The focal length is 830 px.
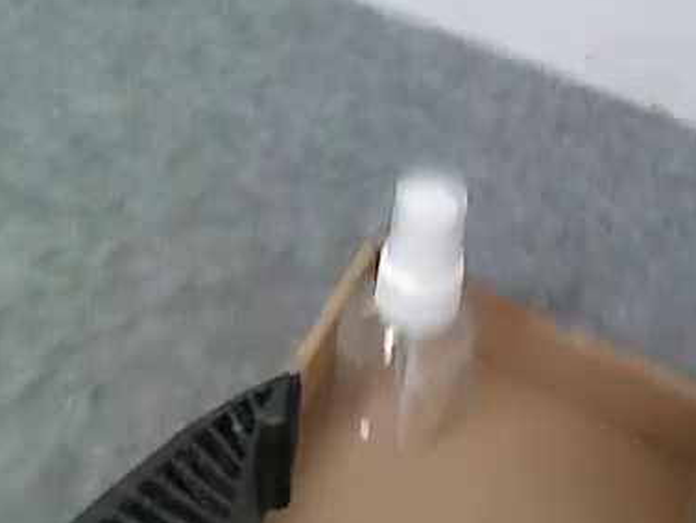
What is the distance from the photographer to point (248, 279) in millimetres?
443

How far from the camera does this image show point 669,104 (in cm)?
54.3

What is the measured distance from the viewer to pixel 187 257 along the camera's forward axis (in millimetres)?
448

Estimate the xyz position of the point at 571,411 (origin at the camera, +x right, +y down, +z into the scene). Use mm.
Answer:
(106, 71, 391)

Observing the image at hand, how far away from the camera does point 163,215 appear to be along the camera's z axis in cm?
46.0

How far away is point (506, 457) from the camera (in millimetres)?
375

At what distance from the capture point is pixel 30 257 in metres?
0.439

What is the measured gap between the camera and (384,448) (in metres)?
0.372

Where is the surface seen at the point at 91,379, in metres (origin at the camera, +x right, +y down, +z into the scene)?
(-0.113, 0.052, 0.378)

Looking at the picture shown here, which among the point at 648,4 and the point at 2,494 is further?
the point at 648,4

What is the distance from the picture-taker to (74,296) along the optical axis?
1.360 feet

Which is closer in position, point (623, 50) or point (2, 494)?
point (2, 494)

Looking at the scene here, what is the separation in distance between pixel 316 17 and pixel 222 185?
150 millimetres

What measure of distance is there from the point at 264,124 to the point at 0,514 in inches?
10.16

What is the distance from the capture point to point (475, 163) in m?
0.497

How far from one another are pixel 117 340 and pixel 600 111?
326mm

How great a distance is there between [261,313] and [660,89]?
0.307 m

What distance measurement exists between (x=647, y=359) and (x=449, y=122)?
0.185 metres

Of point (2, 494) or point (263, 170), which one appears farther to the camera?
point (263, 170)

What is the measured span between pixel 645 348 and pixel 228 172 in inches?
9.84

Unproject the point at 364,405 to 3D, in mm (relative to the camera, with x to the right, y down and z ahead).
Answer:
(7, 62, 360)
